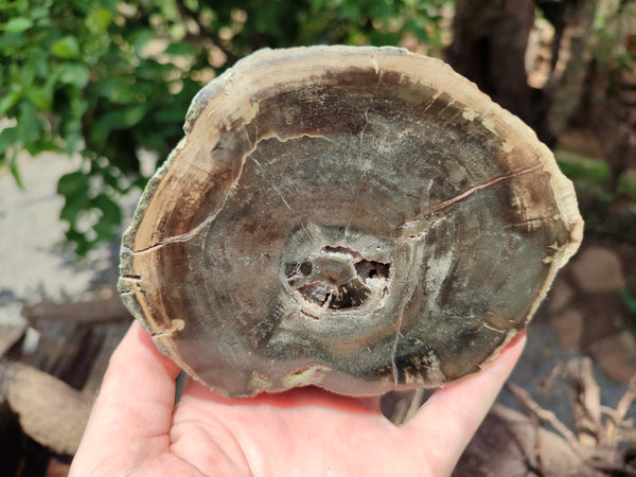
Measured from the camera, the farther of the spot at pixel (258, 263) and the rock located at (598, 270) is the rock located at (598, 270).
The estimated depth of the spot at pixel (420, 147) from the camera is 87 cm.
Checking the spot at pixel (260, 298) against the spot at pixel (510, 43), the farther from the camera turns out to be the spot at pixel (510, 43).
The segment joining the spot at pixel (258, 263) and the rock located at (598, 270) has a length of 121 cm.
